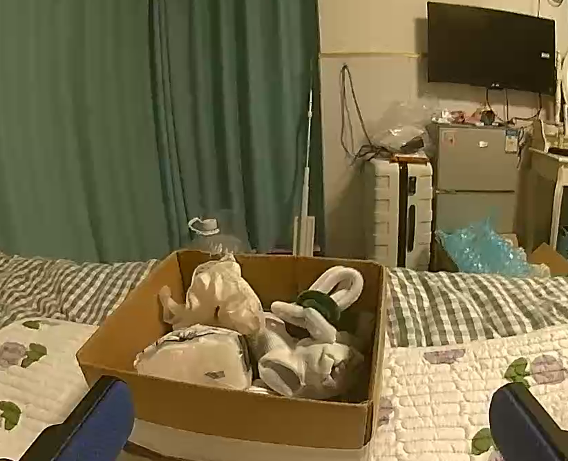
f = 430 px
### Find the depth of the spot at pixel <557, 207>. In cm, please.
171 centimetres

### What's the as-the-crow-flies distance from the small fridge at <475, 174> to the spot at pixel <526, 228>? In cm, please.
50 centimetres

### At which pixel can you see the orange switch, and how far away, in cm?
not found

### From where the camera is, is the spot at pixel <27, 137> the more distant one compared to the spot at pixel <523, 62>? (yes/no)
no

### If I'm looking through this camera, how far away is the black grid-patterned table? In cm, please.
no black grid-patterned table visible

